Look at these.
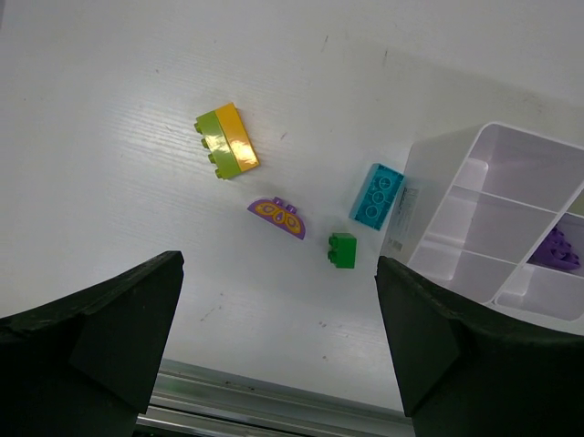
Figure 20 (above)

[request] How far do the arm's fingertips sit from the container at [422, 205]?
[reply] Estimated at 212 millimeters.
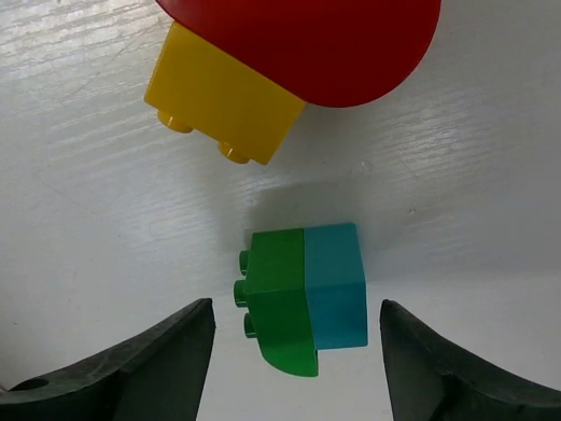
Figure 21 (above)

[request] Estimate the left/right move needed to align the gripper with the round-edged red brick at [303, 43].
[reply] 4 millimeters to the right or so.
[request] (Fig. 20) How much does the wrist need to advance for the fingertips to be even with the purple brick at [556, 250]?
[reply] The purple brick at [556, 250]: 123 millimeters.
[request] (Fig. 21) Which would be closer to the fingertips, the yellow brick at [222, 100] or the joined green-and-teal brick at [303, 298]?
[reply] It's the joined green-and-teal brick.
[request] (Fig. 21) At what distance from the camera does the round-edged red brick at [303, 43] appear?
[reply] Depth: 87 millimeters.
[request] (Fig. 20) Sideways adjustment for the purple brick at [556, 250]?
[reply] My estimate is 271 millimeters to the right.
